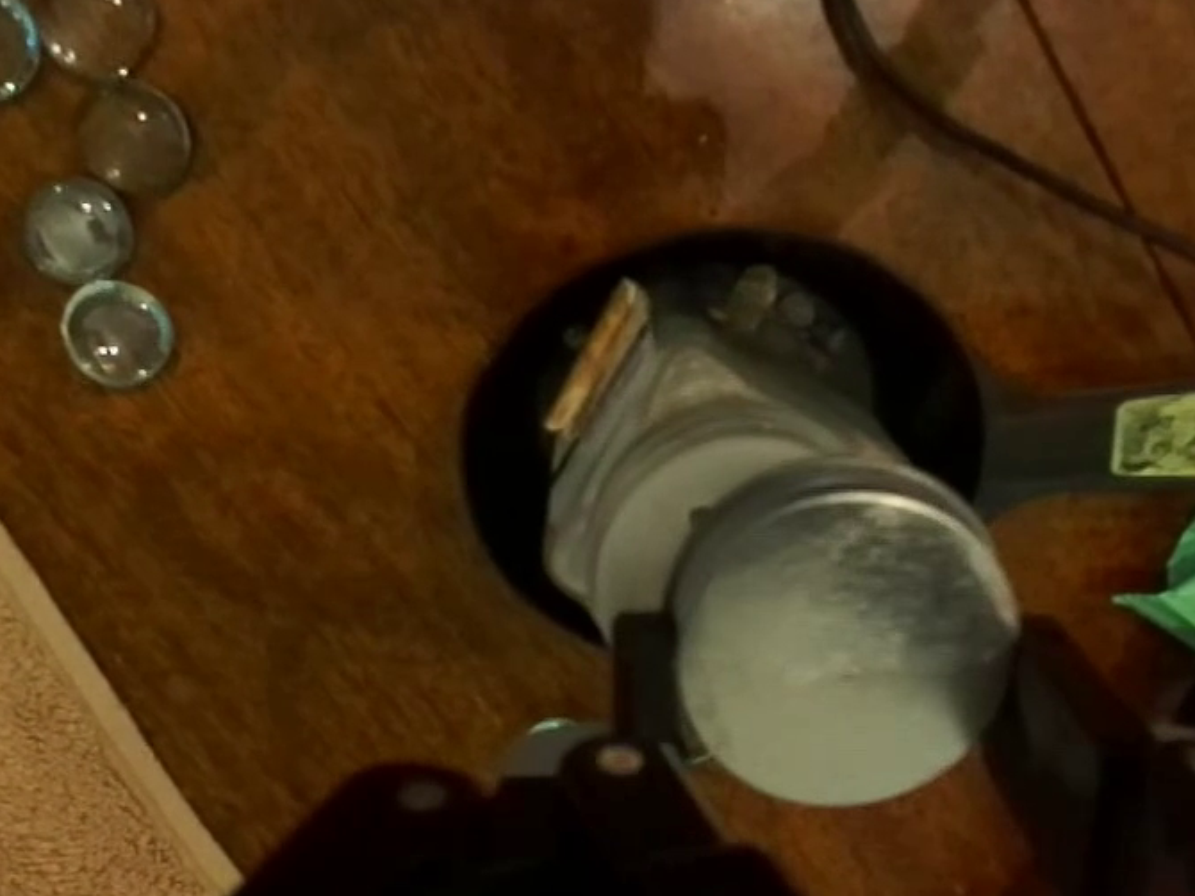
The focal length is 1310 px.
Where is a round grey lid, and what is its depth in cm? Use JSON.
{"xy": [839, 595], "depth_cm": 15.9}
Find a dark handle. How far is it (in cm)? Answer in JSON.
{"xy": [1163, 434], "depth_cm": 23.2}
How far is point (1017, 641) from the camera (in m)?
0.16
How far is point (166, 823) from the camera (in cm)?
29.8
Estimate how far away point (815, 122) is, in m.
0.25
